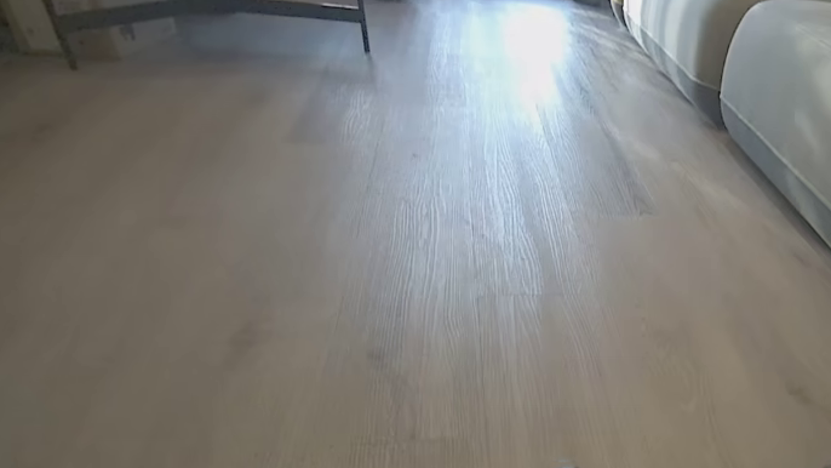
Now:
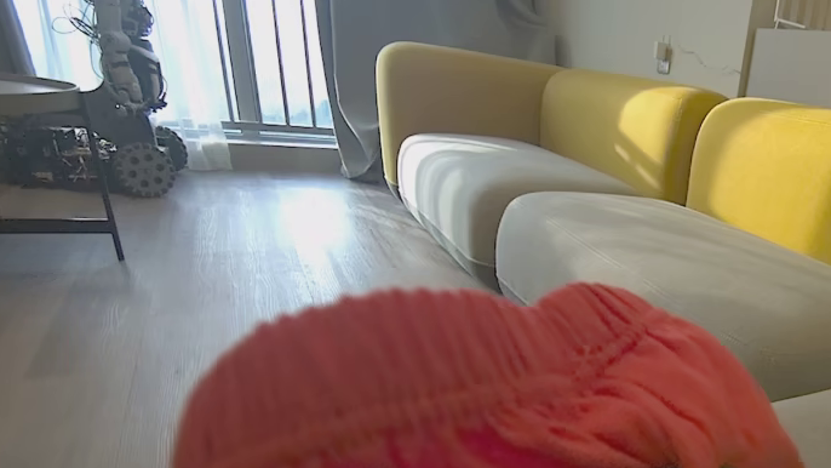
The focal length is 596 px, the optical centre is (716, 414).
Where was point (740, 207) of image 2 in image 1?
out of view
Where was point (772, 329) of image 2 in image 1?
out of view
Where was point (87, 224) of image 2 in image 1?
[341, 12]
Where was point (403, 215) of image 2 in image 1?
[624, 38]
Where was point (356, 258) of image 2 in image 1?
[577, 74]
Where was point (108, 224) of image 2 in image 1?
[358, 14]
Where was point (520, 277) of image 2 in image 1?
[750, 94]
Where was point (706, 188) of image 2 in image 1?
out of view
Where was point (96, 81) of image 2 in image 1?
out of view
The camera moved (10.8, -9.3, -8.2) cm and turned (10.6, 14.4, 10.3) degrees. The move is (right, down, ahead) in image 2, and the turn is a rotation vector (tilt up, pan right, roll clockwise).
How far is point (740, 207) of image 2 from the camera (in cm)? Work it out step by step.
Same point in image 1: out of view, so can't triangulate
Depth: about 163.6 cm
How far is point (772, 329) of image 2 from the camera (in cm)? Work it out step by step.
Same point in image 1: out of view, so can't triangulate
Depth: about 92.2 cm
